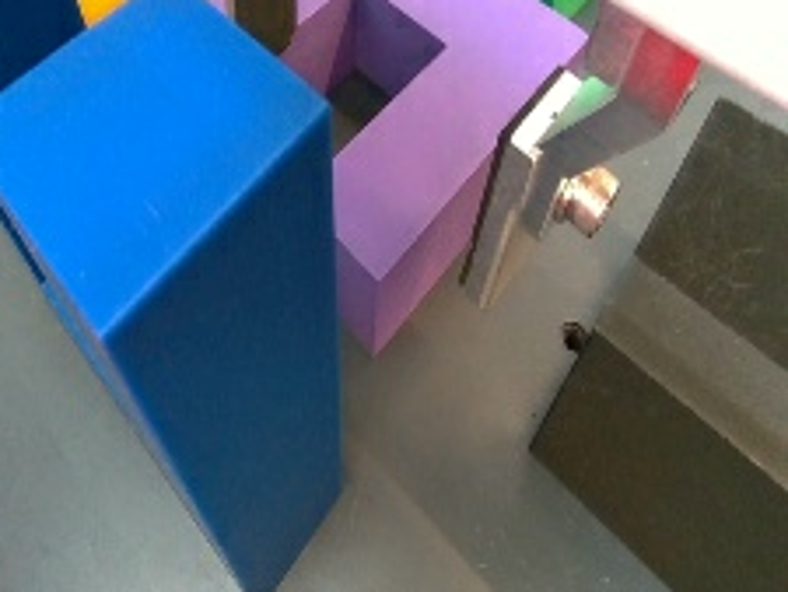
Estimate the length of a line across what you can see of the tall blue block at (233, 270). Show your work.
Physical size ≈ 7.2 cm
Edges: (79, 39), (339, 429)
Apparent size = sqrt((339 - 79)^2 + (429 - 39)^2) = 469 px
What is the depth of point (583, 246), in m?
0.174
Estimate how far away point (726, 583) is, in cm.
11.4
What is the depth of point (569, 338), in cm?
16.2
